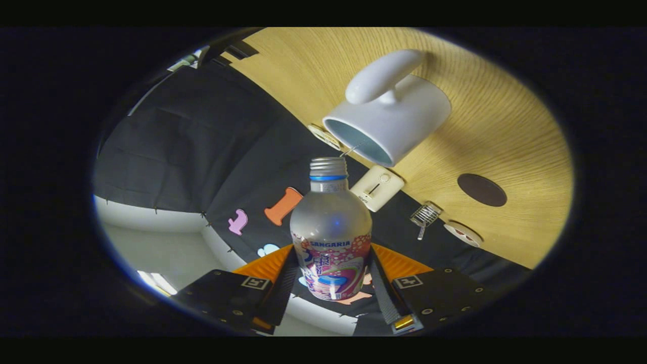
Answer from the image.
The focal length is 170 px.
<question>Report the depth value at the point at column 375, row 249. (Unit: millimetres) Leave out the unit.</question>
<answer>122</answer>
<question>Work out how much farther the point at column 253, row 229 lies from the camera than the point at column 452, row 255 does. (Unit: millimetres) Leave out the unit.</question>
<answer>302</answer>
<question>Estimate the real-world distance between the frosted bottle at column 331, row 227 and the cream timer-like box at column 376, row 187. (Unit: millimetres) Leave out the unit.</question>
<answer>419</answer>
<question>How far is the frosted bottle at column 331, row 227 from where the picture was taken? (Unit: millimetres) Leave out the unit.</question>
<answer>101</answer>
